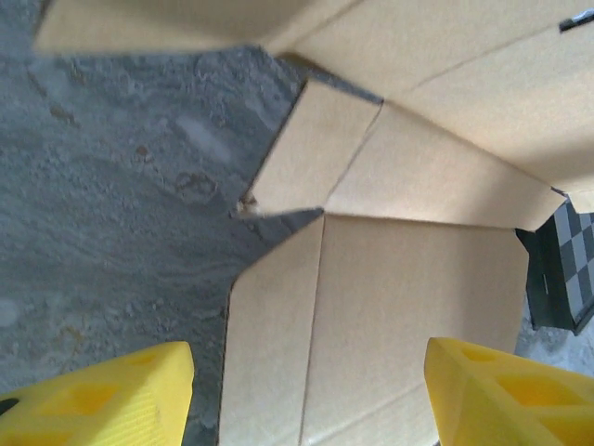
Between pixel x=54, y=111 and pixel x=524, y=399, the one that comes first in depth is pixel x=524, y=399.
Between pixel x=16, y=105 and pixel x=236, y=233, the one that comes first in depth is pixel x=16, y=105.
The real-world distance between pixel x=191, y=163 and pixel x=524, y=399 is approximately 166mm.
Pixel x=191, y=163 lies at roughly 186mm from the camera.
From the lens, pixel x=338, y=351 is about 170mm away.
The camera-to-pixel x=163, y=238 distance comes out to 175mm.
